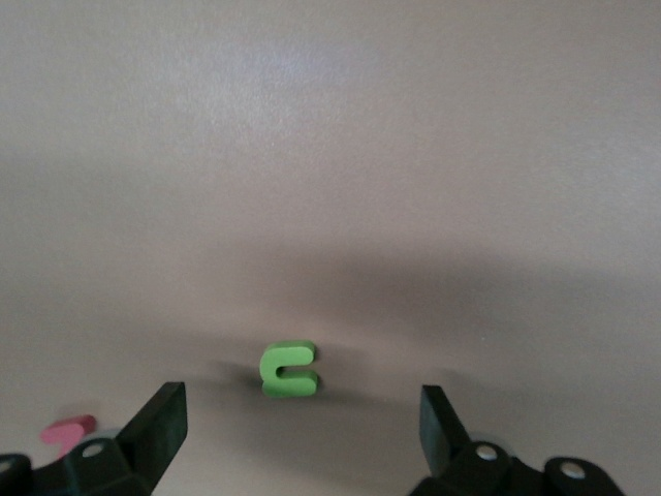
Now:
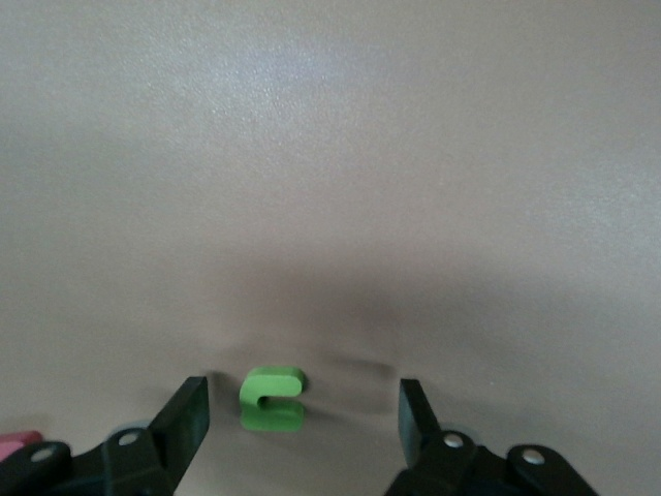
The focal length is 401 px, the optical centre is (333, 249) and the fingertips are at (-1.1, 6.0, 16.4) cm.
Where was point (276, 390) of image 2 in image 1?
[291, 361]
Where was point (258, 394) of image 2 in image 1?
[276, 365]
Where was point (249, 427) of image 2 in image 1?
[270, 394]
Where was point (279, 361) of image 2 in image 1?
[292, 335]
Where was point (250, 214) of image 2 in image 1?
[253, 208]
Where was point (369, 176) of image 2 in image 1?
[354, 165]
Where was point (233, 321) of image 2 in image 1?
[249, 304]
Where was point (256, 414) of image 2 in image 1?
[275, 383]
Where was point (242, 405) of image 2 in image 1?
[262, 375]
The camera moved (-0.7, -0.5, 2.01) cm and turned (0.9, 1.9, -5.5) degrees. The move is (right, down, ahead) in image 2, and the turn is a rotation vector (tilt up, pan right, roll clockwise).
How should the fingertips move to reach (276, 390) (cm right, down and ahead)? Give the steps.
Same point in image 1: (291, 361)
Lens distortion: small
With the camera's turn undone = (291, 361) rotated by (-0.9, -1.9, 5.5) degrees = (266, 363)
Disparity in y = 363 - 390 = -27 px
Pixels from centre = 363 - 249 = 114 px
Depth = (focal length * move down - pixels from centre * move ahead) / disparity = (401 * (-0.5) - 114 * 2.01) / (-27) = (-200.5 - 229.14) / (-27) = -429.64 / (-27) = 15.9 cm
Right of the camera = (x - centre x) * depth / focal length = (276 - 333) * 15.9 / 401 = -2.3 cm
Down from the camera = (y - centre y) * depth / focal length = (390 - 249) * 15.9 / 401 = 5.6 cm
Offset = (right, down, depth) - fingertips = (-2.3, 5.6, 15.9) - (-1.1, 6.0, 16.4) = (-1.2, -0.4, -0.5) cm
Between the fingers? yes
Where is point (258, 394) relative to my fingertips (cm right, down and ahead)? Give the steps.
Same point in image 1: (276, 365)
Lens distortion: small
With the camera's turn undone = (276, 365) rotated by (-0.9, -1.9, 5.5) degrees = (251, 366)
Disparity in y = 366 - 394 = -28 px
Pixels from centre = 366 - 249 = 117 px
Depth = (focal length * move down - pixels from centre * move ahead) / disparity = (401 * (-0.5) - 117 * 2.01) / (-28) = (-200.5 - 235.17) / (-28) = -435.67 / (-28) = 15.6 cm
Right of the camera = (x - centre x) * depth / focal length = (258 - 333) * 15.6 / 401 = -2.9 cm
Down from the camera = (y - centre y) * depth / focal length = (394 - 249) * 15.6 / 401 = 5.6 cm
Offset = (right, down, depth) - fingertips = (-2.9, 5.6, 15.6) - (-1.1, 6.0, 16.4) = (-1.8, -0.4, -0.8) cm
Between the fingers? yes
